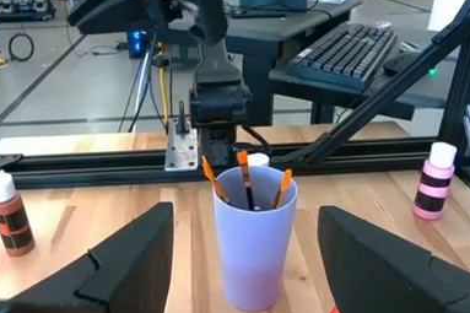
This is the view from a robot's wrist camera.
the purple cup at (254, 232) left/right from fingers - Right by 0.027 meters
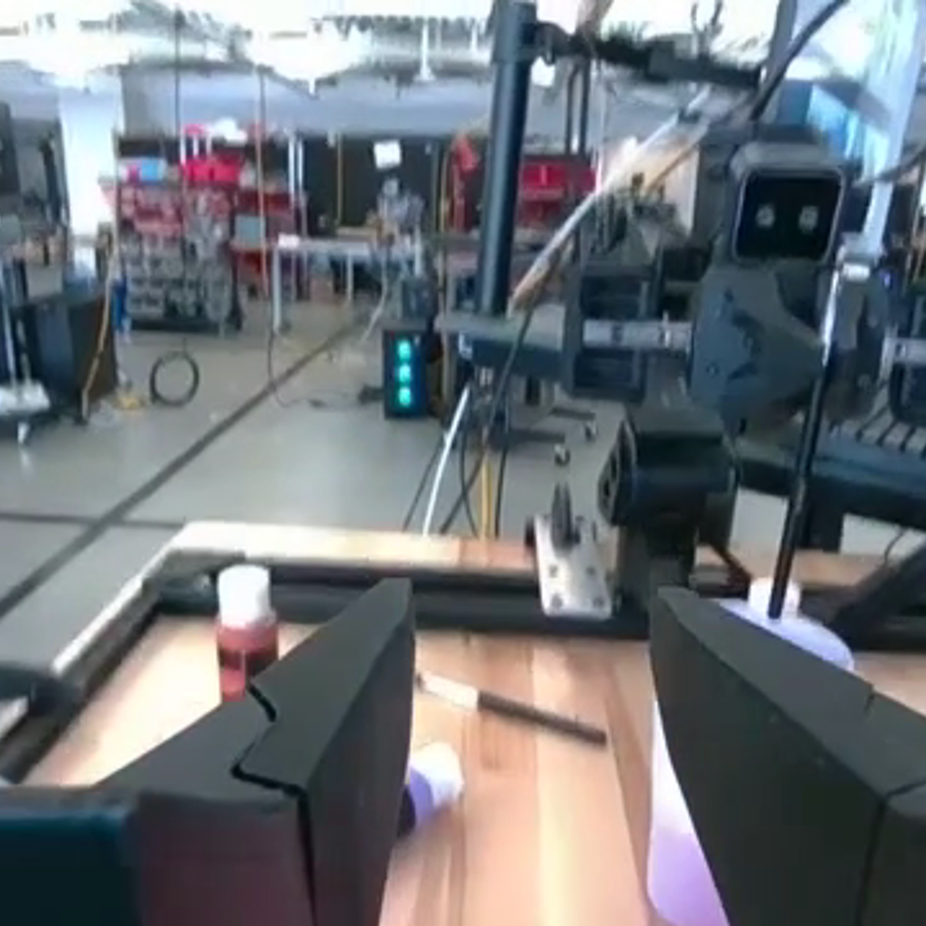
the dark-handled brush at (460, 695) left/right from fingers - Left by 0.011 meters
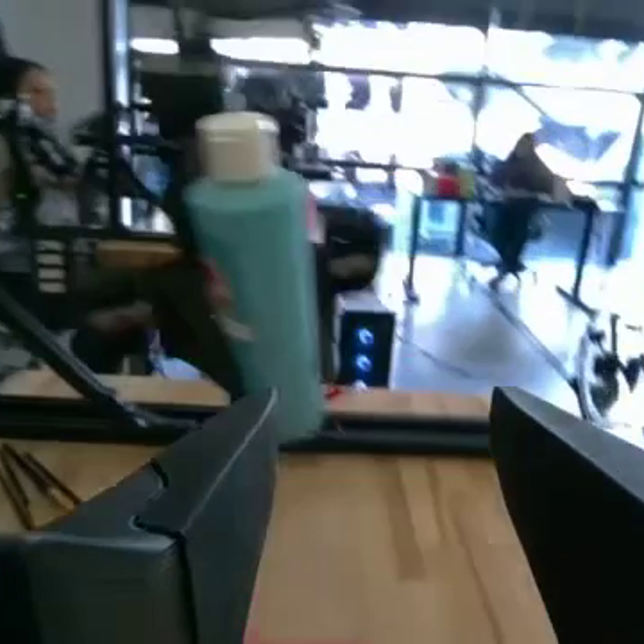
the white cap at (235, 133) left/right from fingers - Left by 0.063 meters
